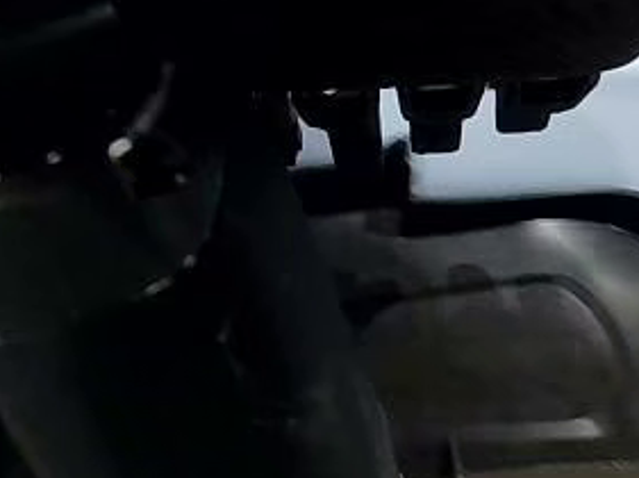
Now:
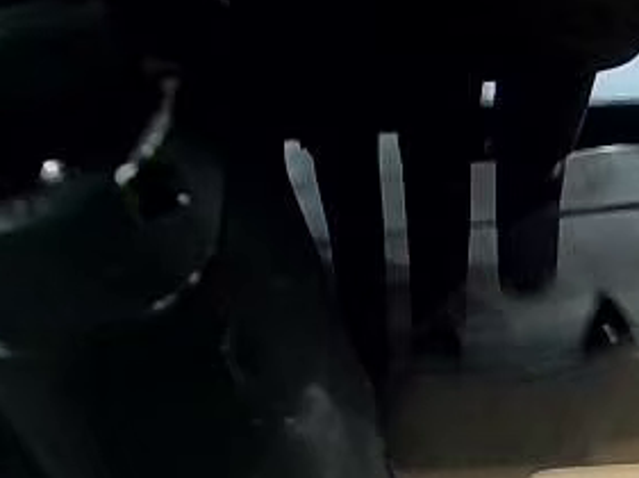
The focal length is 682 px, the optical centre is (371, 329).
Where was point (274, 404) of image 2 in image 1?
on the gripper
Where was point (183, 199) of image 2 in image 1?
on the gripper
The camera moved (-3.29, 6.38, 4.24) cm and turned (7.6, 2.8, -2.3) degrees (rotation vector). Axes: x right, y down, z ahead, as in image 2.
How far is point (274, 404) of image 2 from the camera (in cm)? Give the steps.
Match in image 1: it moves with the camera, so can't triangulate
Depth: about 6.1 cm
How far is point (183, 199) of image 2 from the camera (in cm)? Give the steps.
Match in image 1: it moves with the camera, so can't triangulate
Depth: about 5.2 cm
